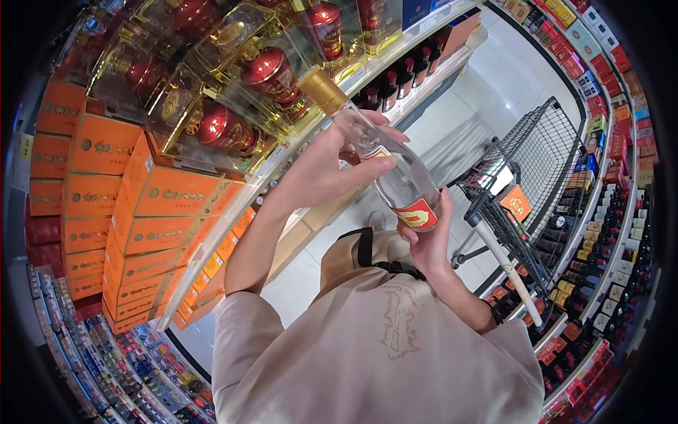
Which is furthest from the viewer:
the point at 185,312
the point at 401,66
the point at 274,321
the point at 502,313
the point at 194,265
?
the point at 502,313

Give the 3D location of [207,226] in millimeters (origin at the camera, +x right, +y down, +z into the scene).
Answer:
(-345, 37, 512)

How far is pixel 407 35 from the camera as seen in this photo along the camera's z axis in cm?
42.5

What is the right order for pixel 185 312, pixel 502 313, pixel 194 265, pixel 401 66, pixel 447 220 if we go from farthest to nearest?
pixel 502 313 > pixel 185 312 > pixel 401 66 > pixel 194 265 > pixel 447 220

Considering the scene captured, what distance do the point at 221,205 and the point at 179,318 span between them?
0.768 m

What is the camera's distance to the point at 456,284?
30.7 cm

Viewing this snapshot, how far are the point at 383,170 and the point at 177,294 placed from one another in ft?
2.597

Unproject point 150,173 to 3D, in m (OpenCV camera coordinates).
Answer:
(-0.304, -0.063, 0.254)

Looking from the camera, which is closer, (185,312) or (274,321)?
(274,321)

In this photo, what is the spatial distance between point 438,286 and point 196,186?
19.40 inches

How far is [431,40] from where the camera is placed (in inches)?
24.01

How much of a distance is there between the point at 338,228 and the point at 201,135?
115.4cm

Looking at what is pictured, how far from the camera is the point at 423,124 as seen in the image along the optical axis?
51.47 inches

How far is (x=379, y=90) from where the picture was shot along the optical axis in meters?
0.697

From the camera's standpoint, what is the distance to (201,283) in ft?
2.451

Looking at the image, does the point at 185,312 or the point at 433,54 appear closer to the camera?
the point at 433,54

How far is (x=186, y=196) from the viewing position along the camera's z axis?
0.367 meters

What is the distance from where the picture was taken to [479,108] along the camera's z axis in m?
1.227

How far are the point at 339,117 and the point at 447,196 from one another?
18.3 centimetres

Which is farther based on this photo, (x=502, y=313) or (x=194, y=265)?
(x=502, y=313)

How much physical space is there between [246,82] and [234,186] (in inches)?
10.31

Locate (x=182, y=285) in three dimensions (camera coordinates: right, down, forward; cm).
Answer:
(-52.1, 24.8, 56.9)

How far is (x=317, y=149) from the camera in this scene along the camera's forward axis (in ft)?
0.713
